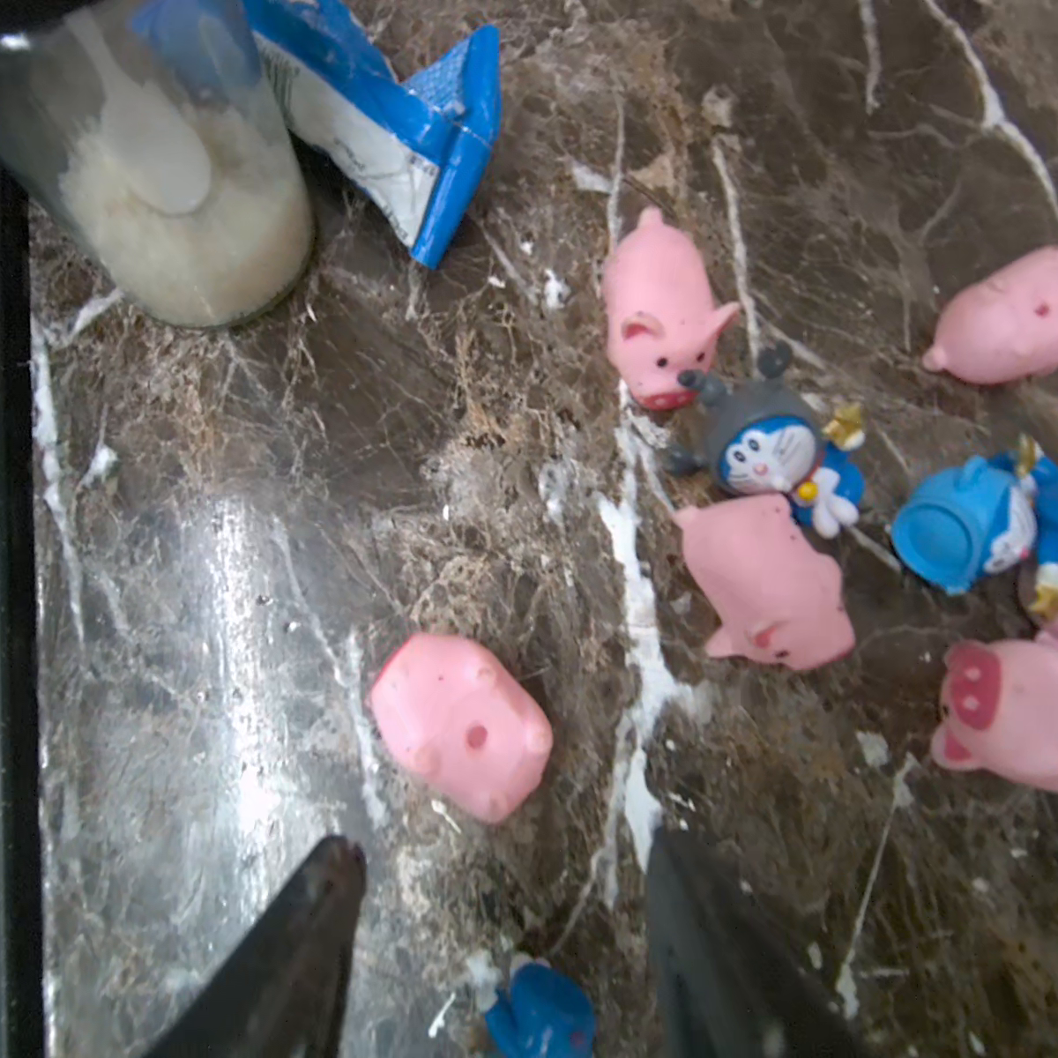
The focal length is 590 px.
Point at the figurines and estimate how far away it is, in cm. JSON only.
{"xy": [766, 450], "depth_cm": 15.2}
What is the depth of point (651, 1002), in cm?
14.7
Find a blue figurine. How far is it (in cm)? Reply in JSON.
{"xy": [541, 1018], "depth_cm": 12.7}
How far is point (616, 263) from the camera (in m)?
0.169
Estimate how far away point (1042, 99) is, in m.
0.218
